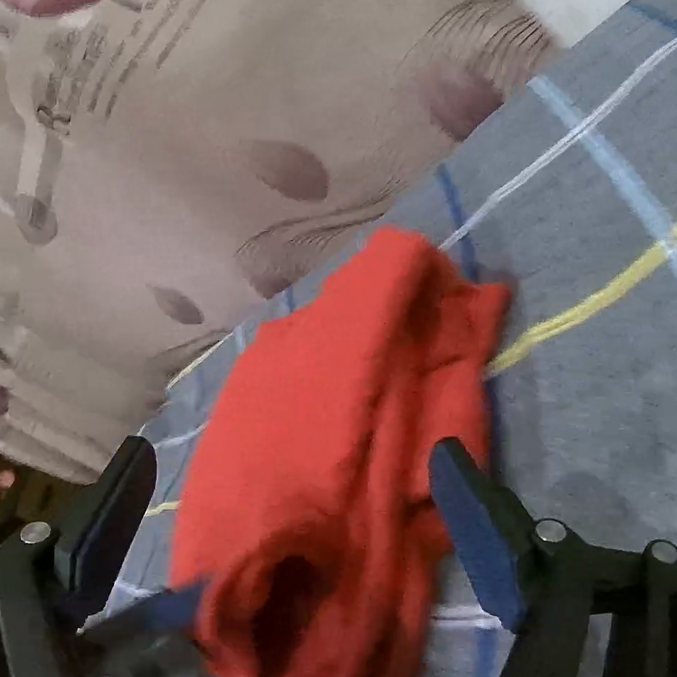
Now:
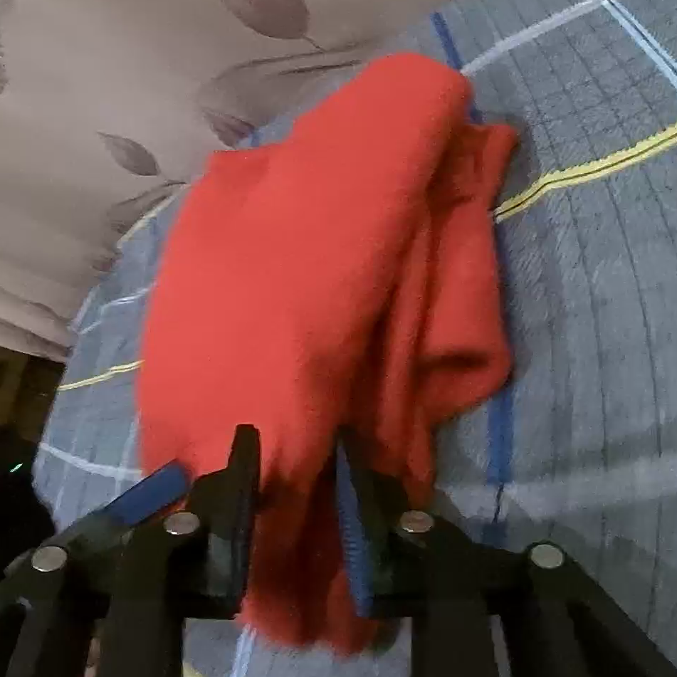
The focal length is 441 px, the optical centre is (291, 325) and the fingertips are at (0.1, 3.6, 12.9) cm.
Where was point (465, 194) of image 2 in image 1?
[457, 354]
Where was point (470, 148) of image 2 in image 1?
[461, 309]
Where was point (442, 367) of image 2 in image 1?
[431, 504]
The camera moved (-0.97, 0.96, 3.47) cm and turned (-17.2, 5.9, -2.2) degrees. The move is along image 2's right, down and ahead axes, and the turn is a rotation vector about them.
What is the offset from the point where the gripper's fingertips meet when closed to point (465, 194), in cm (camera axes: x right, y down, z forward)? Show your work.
Match in image 1: (457, 354)
Lens distortion: too large to triangulate
Estimated depth ≈ 15.1 cm
Right of the camera ≈ 6.5 cm
Down from the camera ≈ -4.9 cm
From the fingertips = (right, down, depth) - fingertips = (6.5, -4.9, 15.1) - (0.1, 3.6, 12.9) = (6.4, -8.5, 2.2) cm
Between the fingers? no
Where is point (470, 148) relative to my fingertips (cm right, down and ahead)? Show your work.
Match in image 1: (461, 309)
Lens distortion: too large to triangulate
Estimated depth ≈ 15.9 cm
Right of the camera ≈ 7.4 cm
Down from the camera ≈ -7.2 cm
From the fingertips = (right, down, depth) - fingertips = (7.4, -7.2, 15.9) - (0.1, 3.6, 12.9) = (7.3, -10.8, 3.0) cm
Between the fingers? no
